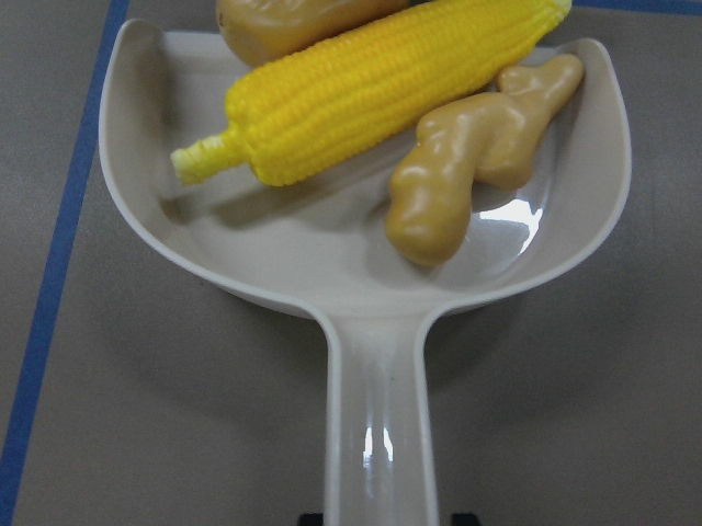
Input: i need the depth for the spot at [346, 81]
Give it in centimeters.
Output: 20.4 cm
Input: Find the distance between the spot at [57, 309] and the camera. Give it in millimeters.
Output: 225 mm
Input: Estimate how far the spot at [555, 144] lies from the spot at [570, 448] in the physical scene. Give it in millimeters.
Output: 141 mm
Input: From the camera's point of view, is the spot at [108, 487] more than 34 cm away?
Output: no
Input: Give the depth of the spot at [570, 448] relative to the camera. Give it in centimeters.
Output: 21.6 cm
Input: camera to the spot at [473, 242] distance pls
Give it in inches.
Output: 9.2 in
